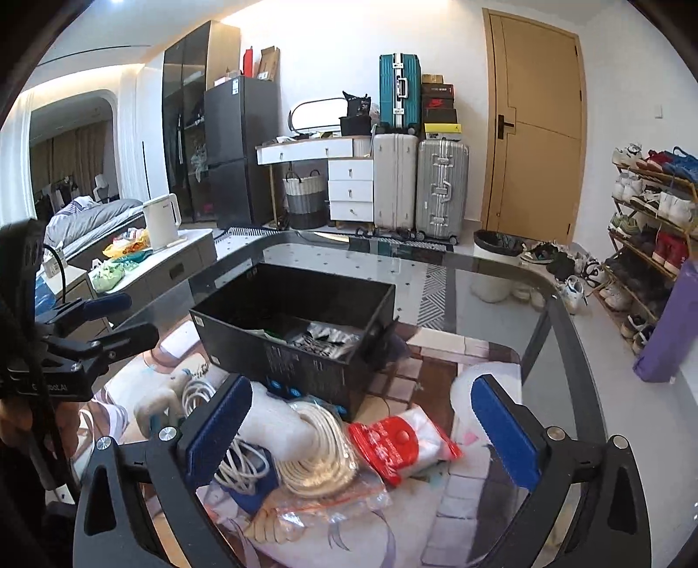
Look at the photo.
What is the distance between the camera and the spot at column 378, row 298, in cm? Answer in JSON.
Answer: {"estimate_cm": 27.7}
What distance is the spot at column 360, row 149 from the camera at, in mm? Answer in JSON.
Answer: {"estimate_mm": 1700}
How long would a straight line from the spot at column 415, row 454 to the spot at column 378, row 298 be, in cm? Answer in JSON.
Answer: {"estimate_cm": 15.9}
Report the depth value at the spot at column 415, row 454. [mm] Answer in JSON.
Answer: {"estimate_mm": 167}
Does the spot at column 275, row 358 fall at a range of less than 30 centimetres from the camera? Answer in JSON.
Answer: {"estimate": true}
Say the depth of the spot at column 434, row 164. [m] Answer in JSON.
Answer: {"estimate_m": 1.570}
